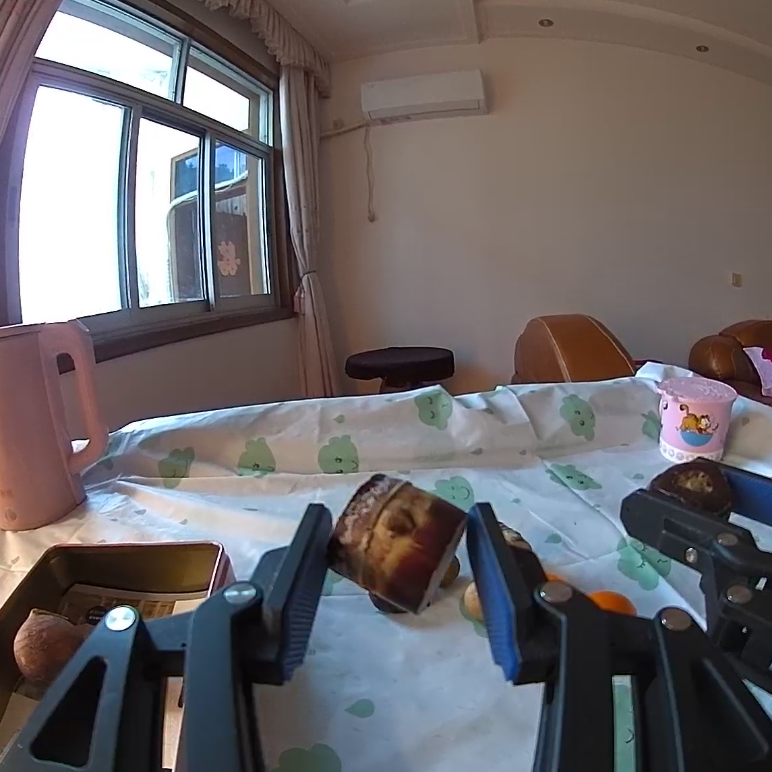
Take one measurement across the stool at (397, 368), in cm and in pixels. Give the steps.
Actual size ≈ 57.0 cm
Opposite edges: (346, 373), (454, 364)
Apparent size = √((454 − 346)² + (373 − 364)²) = 108 px
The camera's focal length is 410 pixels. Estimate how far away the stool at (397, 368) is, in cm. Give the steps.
Distance from the camera = focal length × actual size / apparent size = 410 × 57.0 / 108 = 216.4 cm
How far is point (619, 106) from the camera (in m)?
1.836
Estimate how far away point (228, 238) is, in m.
1.890
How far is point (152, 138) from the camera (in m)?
1.222
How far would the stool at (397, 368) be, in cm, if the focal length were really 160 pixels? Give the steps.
Distance from the camera = focal length × actual size / apparent size = 160 × 57.0 / 108 = 84.4 cm
